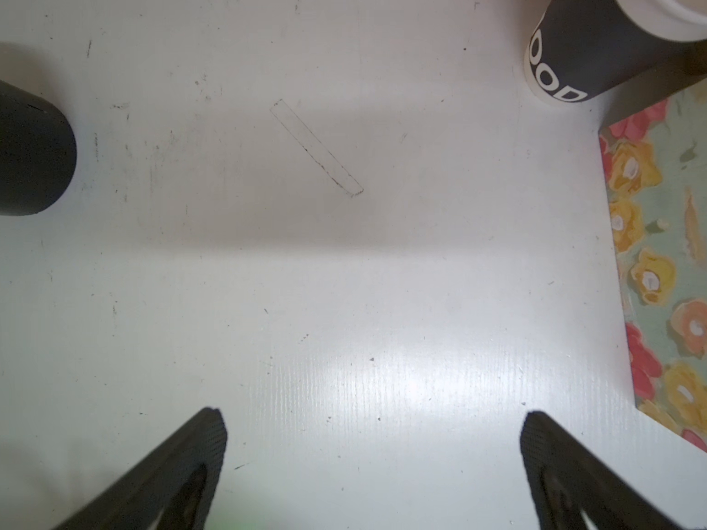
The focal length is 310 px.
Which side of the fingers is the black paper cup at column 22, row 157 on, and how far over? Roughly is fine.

22 cm to the left

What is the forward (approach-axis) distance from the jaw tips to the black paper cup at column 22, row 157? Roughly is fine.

14 cm

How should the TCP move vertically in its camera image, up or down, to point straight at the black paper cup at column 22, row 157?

up

